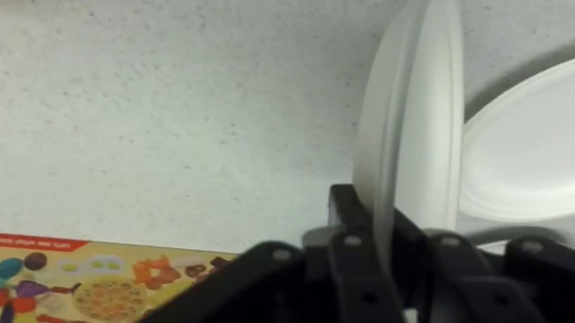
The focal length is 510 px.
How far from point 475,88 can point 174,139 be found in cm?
18.9

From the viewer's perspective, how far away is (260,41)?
271 mm

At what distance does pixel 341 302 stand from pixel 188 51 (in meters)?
0.204

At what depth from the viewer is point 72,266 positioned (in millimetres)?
393

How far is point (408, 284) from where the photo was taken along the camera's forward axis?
0.434 feet

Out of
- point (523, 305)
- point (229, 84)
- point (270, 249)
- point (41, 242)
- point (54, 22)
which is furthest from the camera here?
point (41, 242)

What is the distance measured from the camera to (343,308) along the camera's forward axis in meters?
0.097

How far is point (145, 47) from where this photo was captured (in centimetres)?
26.7

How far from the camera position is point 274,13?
0.848 ft

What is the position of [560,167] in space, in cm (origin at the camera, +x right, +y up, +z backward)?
(20.0, -0.4, -38.7)

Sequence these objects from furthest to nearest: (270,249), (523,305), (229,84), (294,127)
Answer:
1. (294,127)
2. (229,84)
3. (270,249)
4. (523,305)

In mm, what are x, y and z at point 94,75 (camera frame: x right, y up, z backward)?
(-108, 48, -279)

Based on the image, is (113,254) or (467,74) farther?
(113,254)

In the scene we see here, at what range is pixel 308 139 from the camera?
1.109 ft

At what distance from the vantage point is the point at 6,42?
25.7 cm

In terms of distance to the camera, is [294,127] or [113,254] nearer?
[294,127]

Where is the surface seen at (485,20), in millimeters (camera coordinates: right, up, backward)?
(104, 74, -274)

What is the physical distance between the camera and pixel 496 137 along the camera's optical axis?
35.0 cm

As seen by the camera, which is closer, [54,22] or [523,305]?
[523,305]

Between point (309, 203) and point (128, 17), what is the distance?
203 millimetres

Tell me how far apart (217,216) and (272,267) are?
0.291 m

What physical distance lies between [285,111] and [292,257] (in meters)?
0.202

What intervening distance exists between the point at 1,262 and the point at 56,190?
0.079 m
